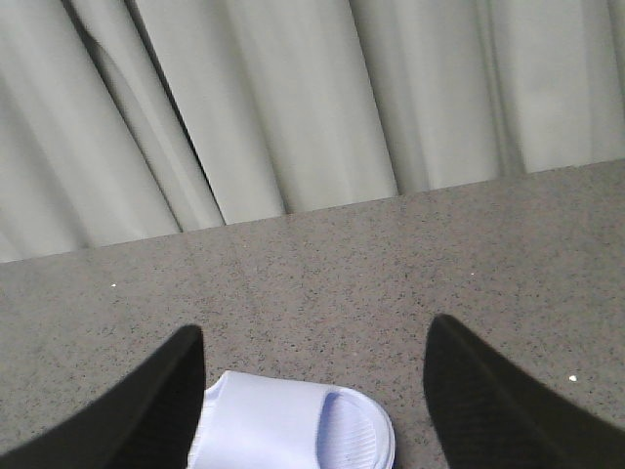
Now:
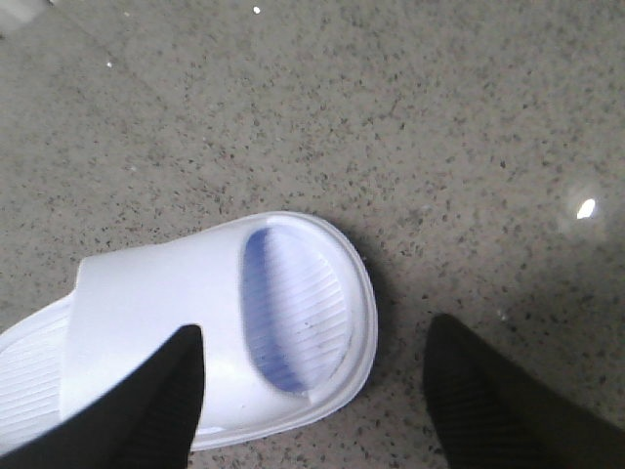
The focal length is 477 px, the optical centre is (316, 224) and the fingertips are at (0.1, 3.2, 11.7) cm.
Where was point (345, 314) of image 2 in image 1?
[373, 454]
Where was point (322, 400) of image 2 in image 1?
out of view
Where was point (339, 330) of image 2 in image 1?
[367, 463]
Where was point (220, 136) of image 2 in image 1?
[316, 336]
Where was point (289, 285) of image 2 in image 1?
[341, 433]
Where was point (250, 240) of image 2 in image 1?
[328, 396]
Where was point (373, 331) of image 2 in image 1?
[388, 468]
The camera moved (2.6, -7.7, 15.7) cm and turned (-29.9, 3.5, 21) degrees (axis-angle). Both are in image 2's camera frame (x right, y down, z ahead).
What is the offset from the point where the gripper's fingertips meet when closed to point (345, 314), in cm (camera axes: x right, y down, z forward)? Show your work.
Match in image 1: (373, 454)
Lens distortion: small
Without the rotation = (373, 454) rotated by (29.9, -3.5, -21) degrees = (368, 167)
Disparity in y = 167 - 314 = -147 px
Pixels from centre = 167 - 224 = -57 px
Depth = (focal length * move down - pixels from centre * move ahead) / disparity = (477 * (-7.7) - (-57) * 15.7) / (-147) = (-3672.9 - (-894.9)) / (-147) = -2778 / (-147) = 18.9 cm
Right of the camera = (x - centre x) * depth / focal length = (345 - 316) * 18.9 / 477 = 1.1 cm
Down from the camera = (y - centre y) * depth / focal length = (314 - 224) * 18.9 / 477 = 3.6 cm
Offset = (right, down, depth) - fingertips = (1.1, 3.6, 18.9) - (0.1, 3.2, 11.7) = (1.0, 0.4, 7.2) cm
Between the fingers? no
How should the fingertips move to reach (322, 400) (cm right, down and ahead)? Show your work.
Match in image 1: out of view, so can't triangulate
Estimated depth: about 18.1 cm
Right of the camera = (x - centre x) * depth / focal length = (322 - 316) * 18.1 / 477 = 0.2 cm
Down from the camera = (y - centre y) * depth / focal length = (400 - 224) * 18.1 / 477 = 6.7 cm
Offset = (right, down, depth) - fingertips = (0.2, 6.7, 18.1) - (0.1, 3.2, 11.7) = (0.1, 3.5, 6.4) cm
Between the fingers? no
